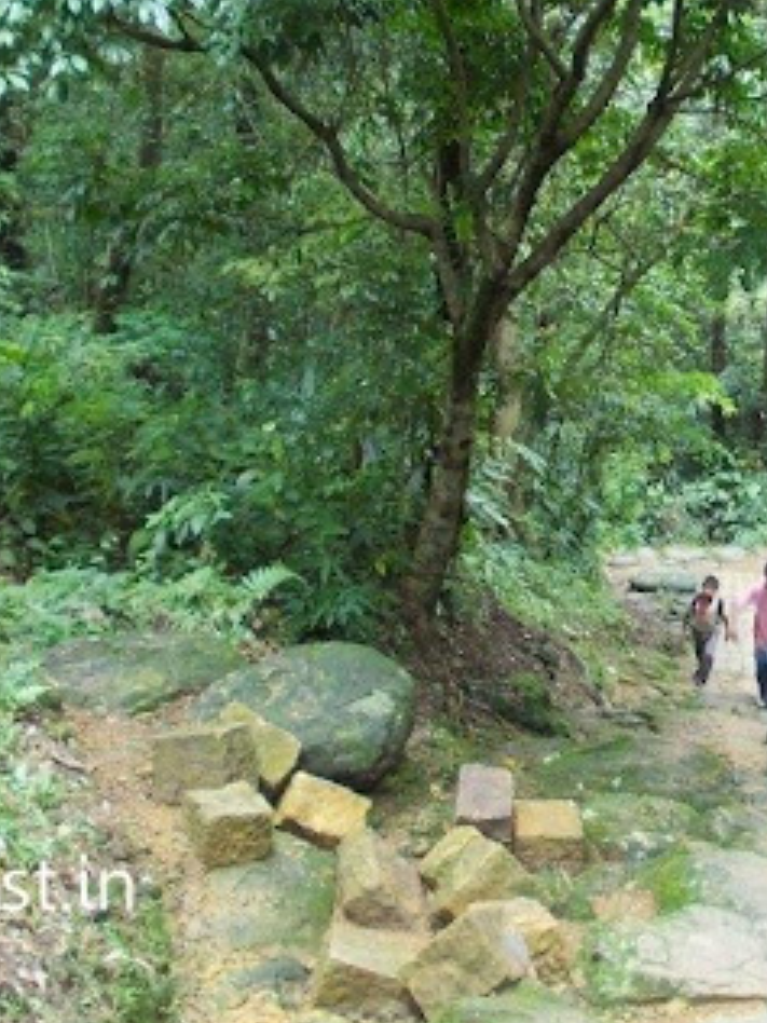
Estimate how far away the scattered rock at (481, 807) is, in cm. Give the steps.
Endpoints: (485, 764), (486, 836)
Physical size ≈ 34.6 cm
Size in pixels = √((486 - 485)² + (836 - 764)²) = 72 px
Focal length ≈ 1330 px
Depth = focal length · physical size / size in pixels = 1330 · 34.6 / 72 = 639.1 cm
